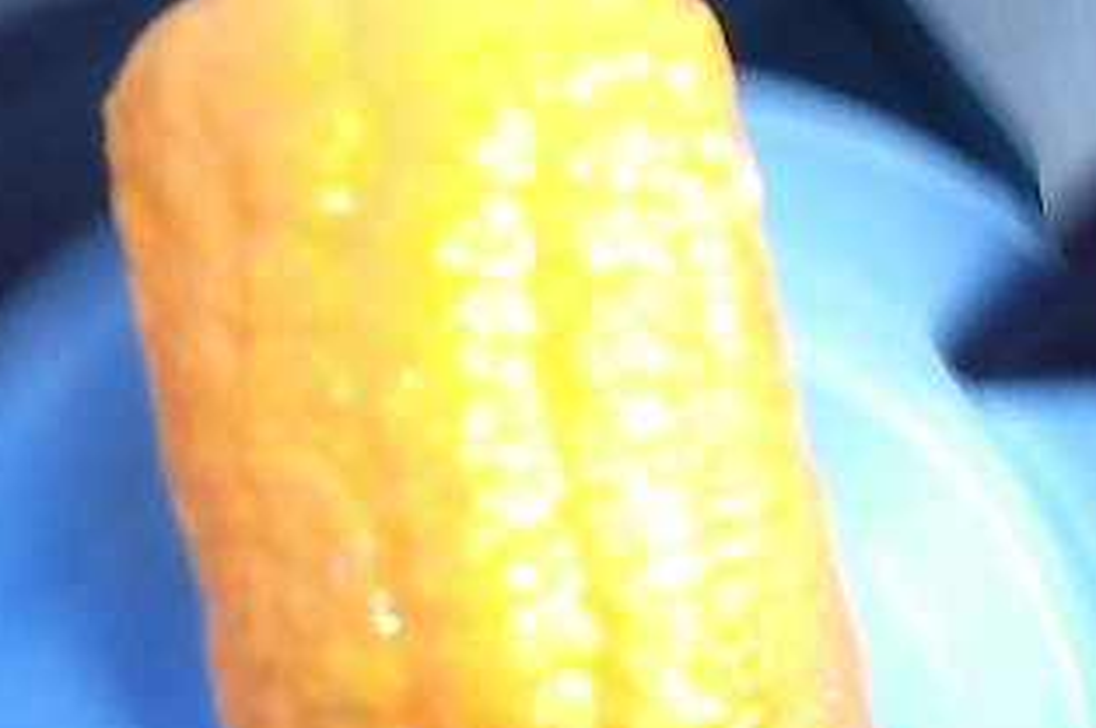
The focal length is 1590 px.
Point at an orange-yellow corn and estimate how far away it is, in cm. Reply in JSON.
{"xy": [439, 208], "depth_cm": 8.6}
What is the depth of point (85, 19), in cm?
33.2
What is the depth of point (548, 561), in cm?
8.9
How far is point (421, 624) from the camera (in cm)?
8.9
